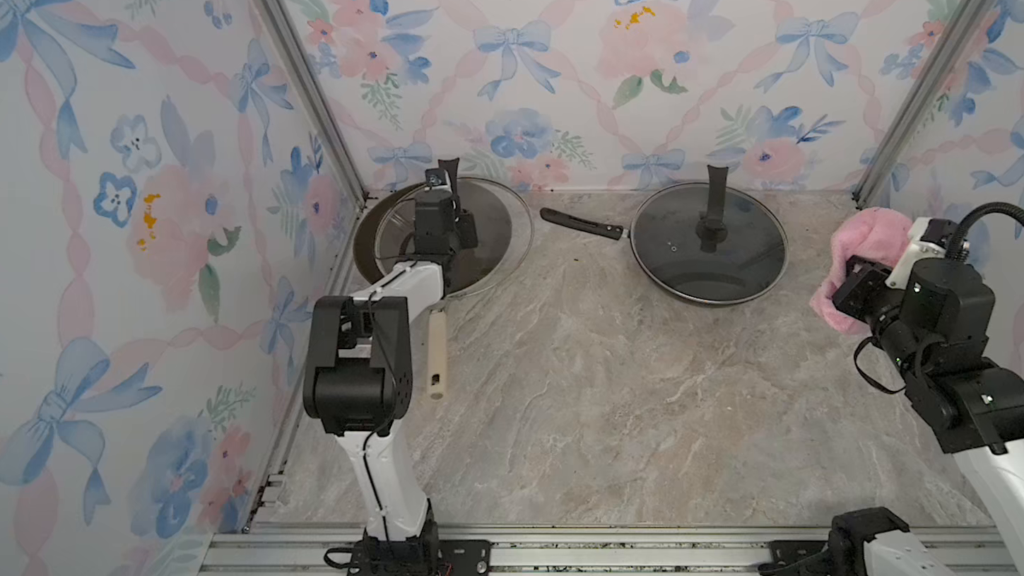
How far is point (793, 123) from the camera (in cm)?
112.8
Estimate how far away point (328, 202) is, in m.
1.152
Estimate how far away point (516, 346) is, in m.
0.990
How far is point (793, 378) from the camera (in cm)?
95.1
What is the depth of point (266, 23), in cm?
91.0
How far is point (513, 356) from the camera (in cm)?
97.6
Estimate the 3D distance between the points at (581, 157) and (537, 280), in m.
0.313
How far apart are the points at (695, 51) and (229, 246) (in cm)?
86.4
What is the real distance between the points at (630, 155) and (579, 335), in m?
0.438
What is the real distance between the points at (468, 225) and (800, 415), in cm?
66.0
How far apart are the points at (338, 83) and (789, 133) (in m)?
0.940
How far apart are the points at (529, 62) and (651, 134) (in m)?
0.308
